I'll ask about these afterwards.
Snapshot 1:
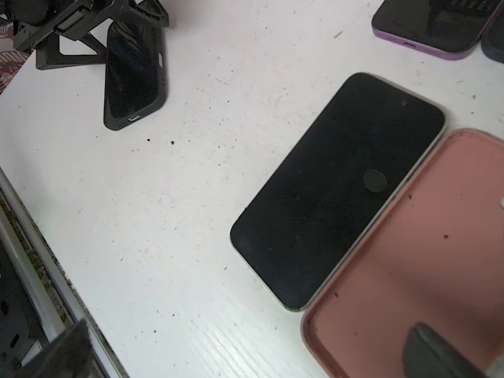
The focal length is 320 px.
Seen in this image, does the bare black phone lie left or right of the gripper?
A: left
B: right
A
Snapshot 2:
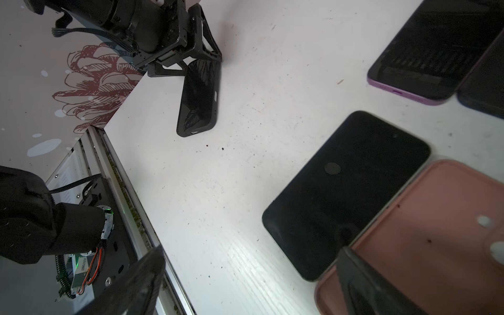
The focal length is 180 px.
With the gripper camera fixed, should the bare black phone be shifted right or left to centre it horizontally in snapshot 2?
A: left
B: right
A
